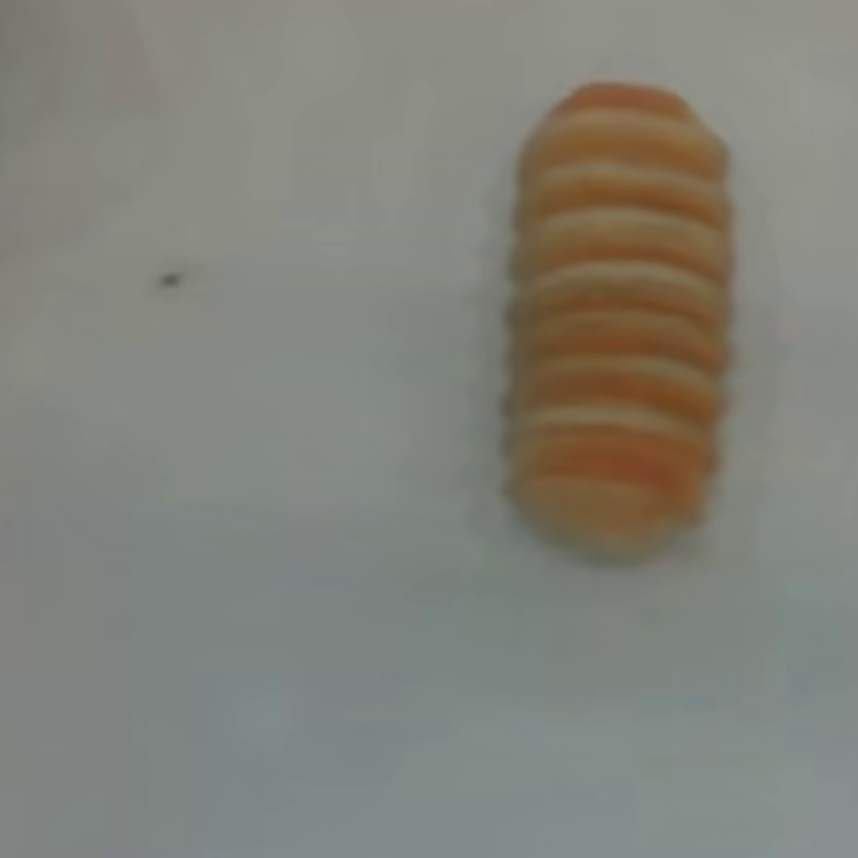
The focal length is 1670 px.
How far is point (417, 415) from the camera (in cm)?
49.7
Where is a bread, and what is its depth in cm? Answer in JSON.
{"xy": [627, 219], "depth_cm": 46.8}
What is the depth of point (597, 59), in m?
0.544
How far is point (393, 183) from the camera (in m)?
0.533
